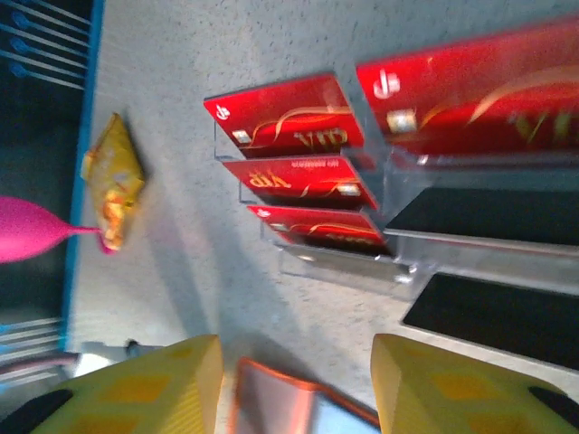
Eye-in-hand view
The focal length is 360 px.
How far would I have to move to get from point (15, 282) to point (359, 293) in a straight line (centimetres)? 63.2 centimetres.
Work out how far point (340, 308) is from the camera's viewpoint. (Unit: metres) 0.264 metres.
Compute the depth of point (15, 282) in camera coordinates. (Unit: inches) 23.8 inches.
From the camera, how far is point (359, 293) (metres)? 0.254 metres.
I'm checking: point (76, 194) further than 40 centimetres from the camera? Yes.
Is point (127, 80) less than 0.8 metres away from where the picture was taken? Yes.
